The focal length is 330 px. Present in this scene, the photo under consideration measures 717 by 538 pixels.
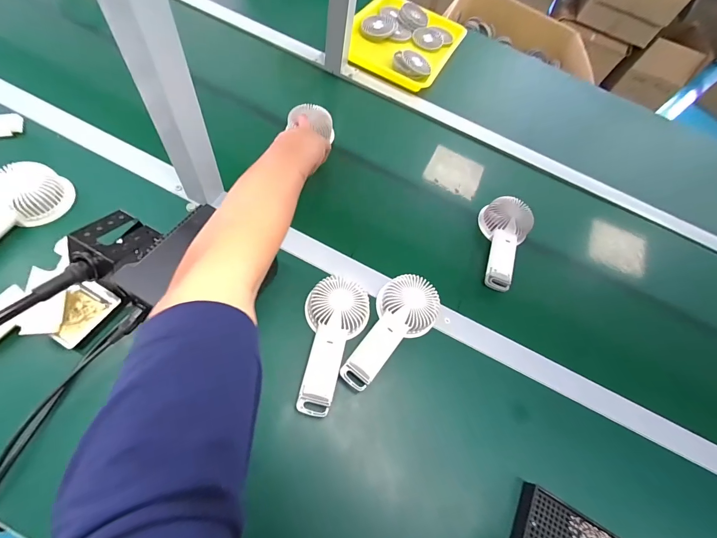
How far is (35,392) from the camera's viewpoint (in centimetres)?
40.2

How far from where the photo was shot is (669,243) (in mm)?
692

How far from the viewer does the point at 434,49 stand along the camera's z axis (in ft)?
2.730

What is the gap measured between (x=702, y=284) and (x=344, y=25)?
0.970m

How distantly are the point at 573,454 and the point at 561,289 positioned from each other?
48.0 centimetres

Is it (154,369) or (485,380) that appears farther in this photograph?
(485,380)

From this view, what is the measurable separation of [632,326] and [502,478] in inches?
21.47

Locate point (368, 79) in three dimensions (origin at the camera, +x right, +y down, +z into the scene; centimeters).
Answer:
(2.3, -42.5, 73.5)

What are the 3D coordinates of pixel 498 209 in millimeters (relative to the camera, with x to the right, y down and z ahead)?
(247, -106, 578)

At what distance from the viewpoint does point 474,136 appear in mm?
682

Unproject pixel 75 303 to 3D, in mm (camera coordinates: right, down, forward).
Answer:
(-344, 41, 398)

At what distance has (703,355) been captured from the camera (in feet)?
1.932

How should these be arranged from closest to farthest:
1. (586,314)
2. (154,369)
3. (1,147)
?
(154,369), (1,147), (586,314)

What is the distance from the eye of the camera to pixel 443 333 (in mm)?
475

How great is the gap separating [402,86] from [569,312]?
27.94 inches

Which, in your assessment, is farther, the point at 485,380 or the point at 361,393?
the point at 485,380

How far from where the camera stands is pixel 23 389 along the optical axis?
394 millimetres

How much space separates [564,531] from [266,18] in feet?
4.422

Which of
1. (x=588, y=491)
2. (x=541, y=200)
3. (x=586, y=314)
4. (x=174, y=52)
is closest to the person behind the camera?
(x=174, y=52)

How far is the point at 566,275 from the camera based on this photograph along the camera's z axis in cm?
78.4

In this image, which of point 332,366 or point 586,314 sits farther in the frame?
point 586,314

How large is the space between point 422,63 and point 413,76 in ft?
0.178

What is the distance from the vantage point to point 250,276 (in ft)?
0.858
